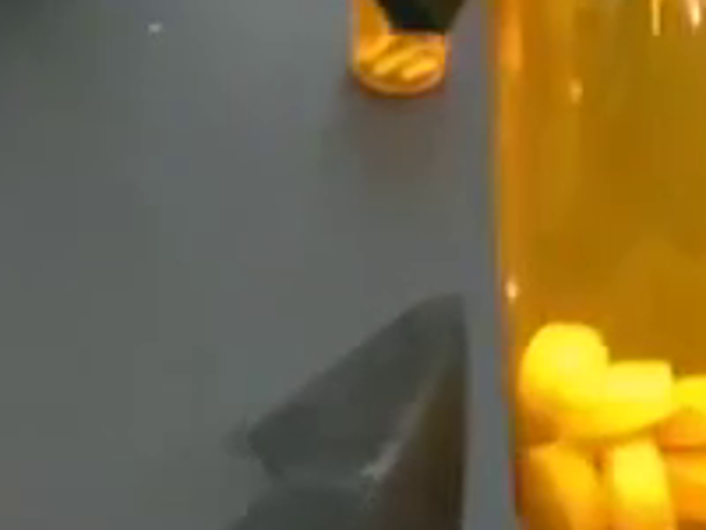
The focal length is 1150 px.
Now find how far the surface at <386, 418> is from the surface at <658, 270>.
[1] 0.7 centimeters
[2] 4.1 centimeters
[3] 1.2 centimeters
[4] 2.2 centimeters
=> 4
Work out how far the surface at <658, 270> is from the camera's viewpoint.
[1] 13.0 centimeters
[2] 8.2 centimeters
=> 2
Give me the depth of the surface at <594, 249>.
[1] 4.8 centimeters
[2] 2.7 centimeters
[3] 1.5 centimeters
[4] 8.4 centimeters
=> 4
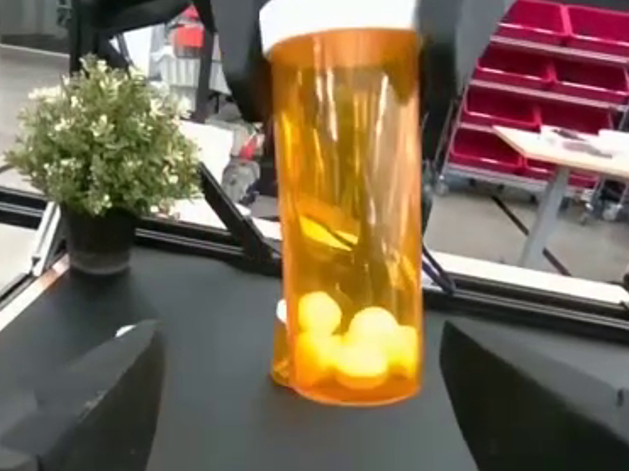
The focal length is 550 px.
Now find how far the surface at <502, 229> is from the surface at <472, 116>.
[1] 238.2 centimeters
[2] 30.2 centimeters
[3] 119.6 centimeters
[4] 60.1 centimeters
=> 3
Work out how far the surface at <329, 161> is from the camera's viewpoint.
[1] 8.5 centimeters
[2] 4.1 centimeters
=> 1
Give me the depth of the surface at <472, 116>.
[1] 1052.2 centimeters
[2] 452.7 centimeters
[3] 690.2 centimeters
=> 2
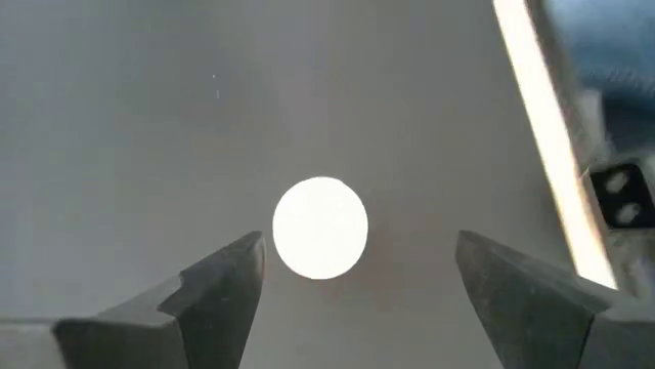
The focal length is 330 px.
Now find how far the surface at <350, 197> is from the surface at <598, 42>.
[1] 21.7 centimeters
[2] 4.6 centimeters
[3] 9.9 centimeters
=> 1
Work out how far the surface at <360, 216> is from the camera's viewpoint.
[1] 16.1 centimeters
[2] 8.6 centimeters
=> 1
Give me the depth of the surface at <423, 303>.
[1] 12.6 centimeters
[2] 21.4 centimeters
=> 2
